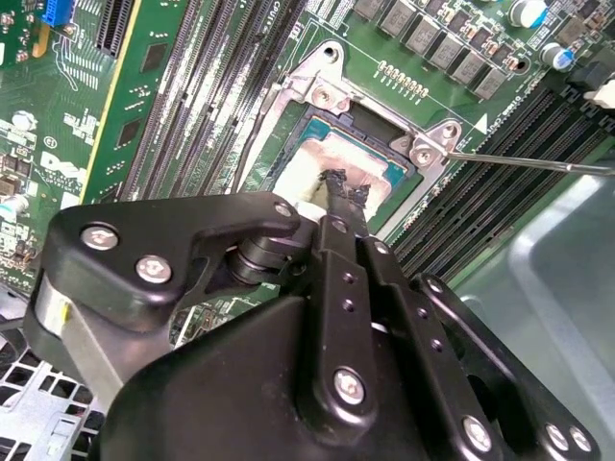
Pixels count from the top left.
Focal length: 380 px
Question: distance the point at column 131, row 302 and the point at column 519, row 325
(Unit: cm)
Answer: The vector from the point at column 131, row 302 to the point at column 519, row 325 has a length of 15.8 cm.

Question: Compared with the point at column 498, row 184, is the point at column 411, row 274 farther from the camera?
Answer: Yes

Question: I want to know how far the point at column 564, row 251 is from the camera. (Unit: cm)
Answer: From the viewpoint of this photo, the point at column 564, row 251 is 16.0 cm away.

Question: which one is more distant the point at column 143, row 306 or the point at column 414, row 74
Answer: Ranking the point at column 143, row 306 and the point at column 414, row 74 by depth, the farther comes out as the point at column 414, row 74.

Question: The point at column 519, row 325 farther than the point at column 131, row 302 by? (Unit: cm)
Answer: From the viewpoint, the point at column 519, row 325 is farther than the point at column 131, row 302 by approximately 9.7 cm.

